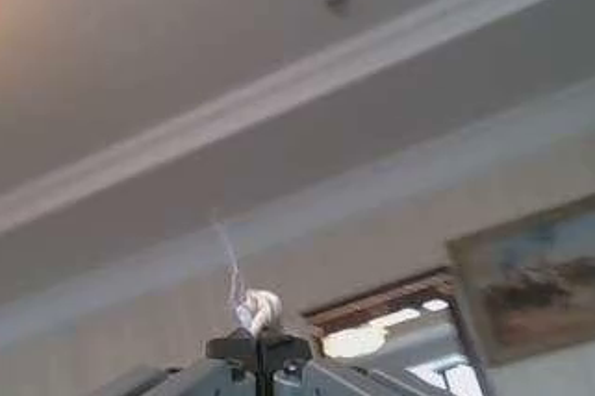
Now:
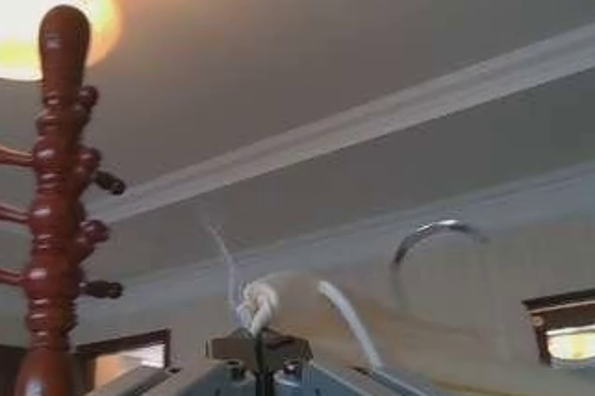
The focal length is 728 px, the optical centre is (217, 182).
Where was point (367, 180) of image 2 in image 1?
[142, 212]
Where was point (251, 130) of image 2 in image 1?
[15, 174]
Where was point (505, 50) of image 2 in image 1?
[256, 77]
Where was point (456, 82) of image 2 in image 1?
[215, 110]
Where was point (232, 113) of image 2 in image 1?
out of view
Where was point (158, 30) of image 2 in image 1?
out of view
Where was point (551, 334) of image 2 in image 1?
[331, 337]
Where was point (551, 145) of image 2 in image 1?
[309, 162]
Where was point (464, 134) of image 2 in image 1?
[228, 159]
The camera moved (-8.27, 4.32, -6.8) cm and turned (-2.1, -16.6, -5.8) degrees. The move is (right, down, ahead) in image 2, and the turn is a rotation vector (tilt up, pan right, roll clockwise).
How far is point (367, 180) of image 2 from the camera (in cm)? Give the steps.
Same point in image 1: (142, 212)
Lens distortion: small
With the camera's turn undone = (142, 212) rotated by (2.1, 16.6, 5.8) degrees = (353, 188)
Shift in x = 353 - 367 = -14 px
Pixels from centre = 353 - 217 = 136 px
Depth = (focal length * move right - pixels from centre * move ahead) / shift = (728 * (-8.27) - 136 * (-6.8)) / (-14) = (-6020.56 - (-924.8)) / (-14) = -5095.76 / (-14) = 364.0 cm
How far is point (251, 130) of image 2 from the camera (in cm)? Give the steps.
Same point in image 1: (15, 174)
Lens distortion: small
With the camera's turn undone = (15, 174) rotated by (2.1, 16.6, 5.8) degrees = (234, 139)
Shift in x = 234 - 251 = -17 px
Pixels from centre = 234 - 217 = 17 px
Depth = (focal length * move right - pixels from centre * move ahead) / shift = (728 * (-8.27) - 17 * (-6.8)) / (-17) = (-6020.56 - (-115.6)) / (-17) = -5904.96 / (-17) = 347.4 cm
